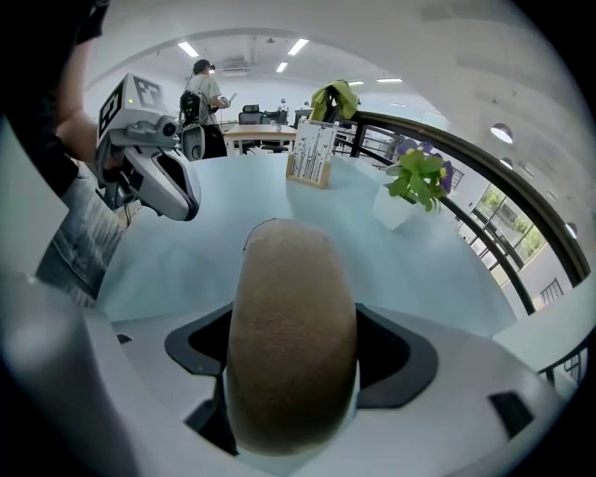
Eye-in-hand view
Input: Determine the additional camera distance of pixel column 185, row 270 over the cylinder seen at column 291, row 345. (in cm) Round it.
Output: 9 centimetres
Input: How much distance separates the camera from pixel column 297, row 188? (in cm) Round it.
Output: 30 centimetres
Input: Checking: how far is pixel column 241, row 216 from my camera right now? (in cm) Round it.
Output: 22 centimetres
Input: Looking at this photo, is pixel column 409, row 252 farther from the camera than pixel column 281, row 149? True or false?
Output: false
